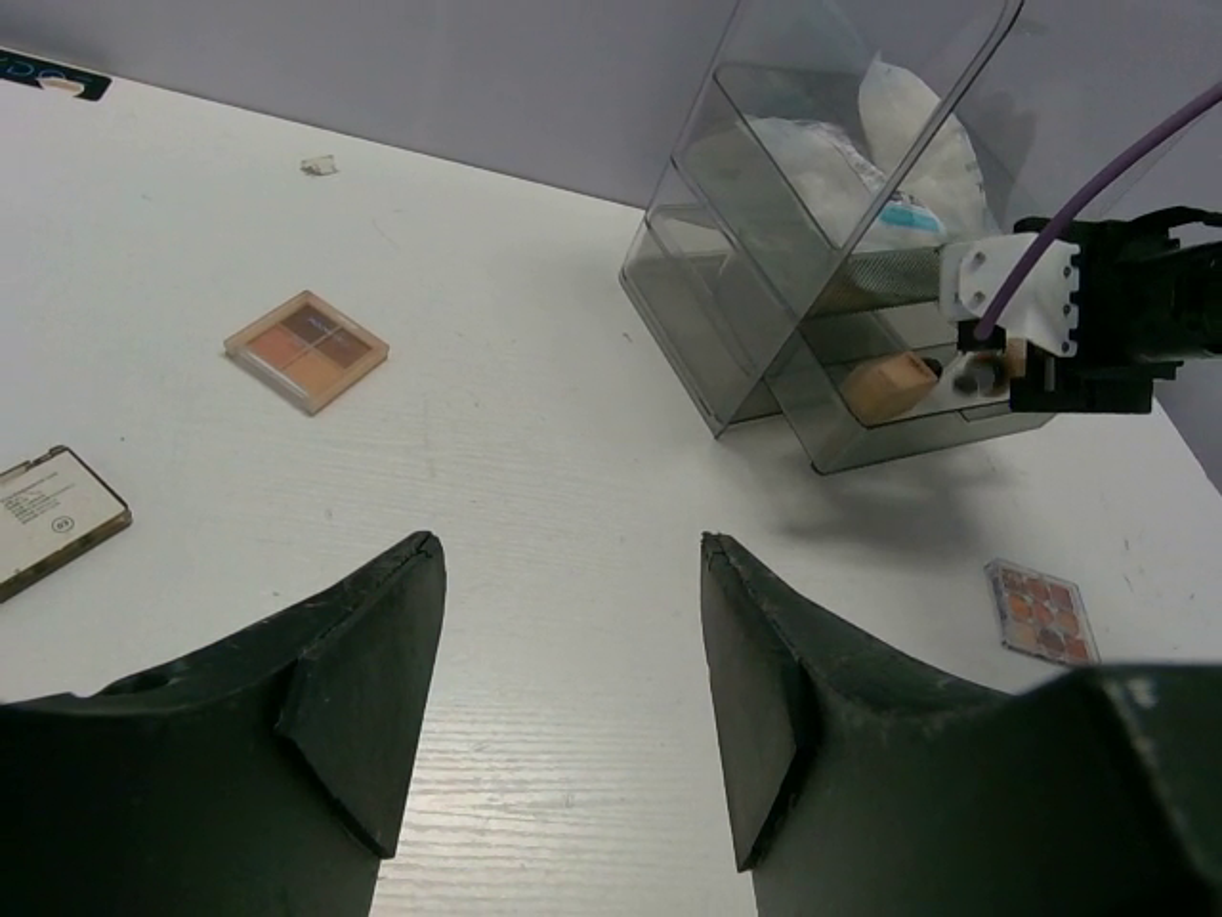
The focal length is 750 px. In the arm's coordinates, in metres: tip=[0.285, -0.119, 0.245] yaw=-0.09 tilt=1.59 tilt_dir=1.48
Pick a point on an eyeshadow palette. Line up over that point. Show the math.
Eyeshadow palette: pixel (302, 348)
Going straight down, the gripper lands at: (399, 838)
Error right in the image: about -0.105 m
Error up in the image: about 0.261 m
Image right, in the arm's axes = (cos(yaw), sin(yaw)) = (cos(-0.09), sin(-0.09)) = (0.996, -0.090)
Image up, in the arm's axes = (-sin(yaw), cos(yaw)) = (0.090, 0.996)
Move = error right * image right + error up * image up = -0.105 * (0.996, -0.090) + 0.261 * (0.090, 0.996) = (-0.081, 0.269) m
Target = tip + move = (0.285, -0.119) + (-0.081, 0.269) = (0.204, 0.150) m
Length of the move = sqrt((-0.081)^2 + 0.269^2) = 0.281 m
Lined up before moving (within 0.02 m)? 0.281 >= 0.02, so no
